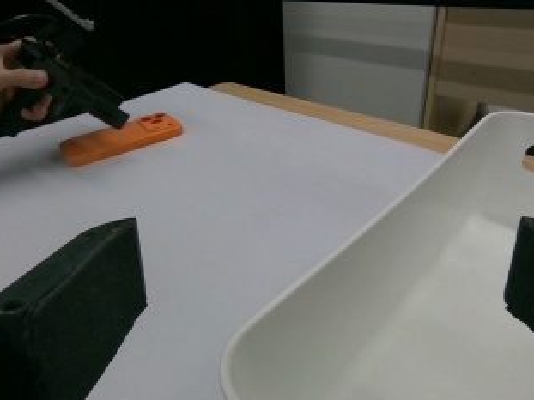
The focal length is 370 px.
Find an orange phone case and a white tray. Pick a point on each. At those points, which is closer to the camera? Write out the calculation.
Orange phone case: at (88, 148), depth ≈ 46.5 cm
White tray: at (390, 333), depth ≈ 22.7 cm
Comparison: 22.7 < 46.5
Closer: white tray
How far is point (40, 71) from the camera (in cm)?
39.9
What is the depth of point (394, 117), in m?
1.596
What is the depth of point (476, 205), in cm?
30.1
